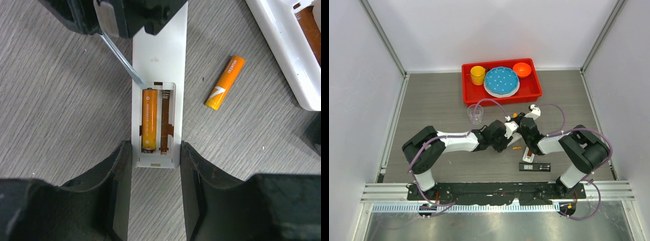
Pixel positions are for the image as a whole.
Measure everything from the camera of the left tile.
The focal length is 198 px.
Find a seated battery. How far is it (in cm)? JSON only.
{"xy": [148, 119], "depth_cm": 13.8}
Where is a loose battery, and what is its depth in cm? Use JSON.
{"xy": [224, 82], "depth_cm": 14.6}
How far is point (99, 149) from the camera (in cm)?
15.7
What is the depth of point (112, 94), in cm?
15.1
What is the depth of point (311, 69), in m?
0.137
